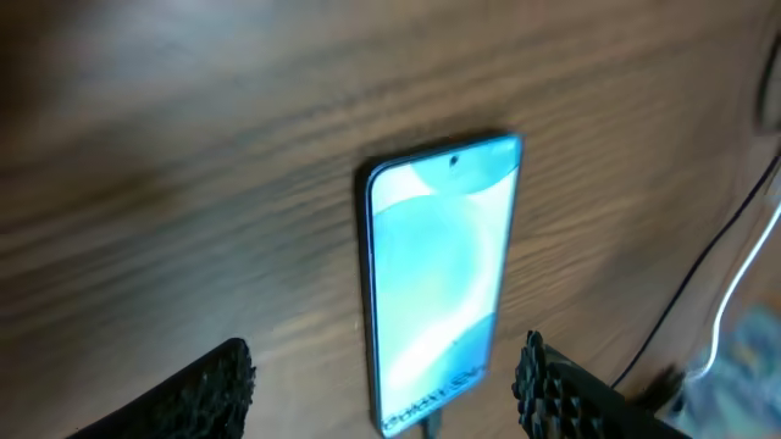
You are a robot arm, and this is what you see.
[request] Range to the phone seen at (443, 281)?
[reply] 7.0 in
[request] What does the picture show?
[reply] A phone with a lit, bluish screen lies on a brown wood-grain surface between two black textured gripper fingers, with a black and a white cable off to the right.
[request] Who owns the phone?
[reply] I can't tell who owns the phone from this photo.
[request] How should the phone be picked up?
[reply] Grip it gently by its long side edges, avoiding pressure on the screen and taking care not to tug the cable.
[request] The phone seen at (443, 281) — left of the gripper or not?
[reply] No
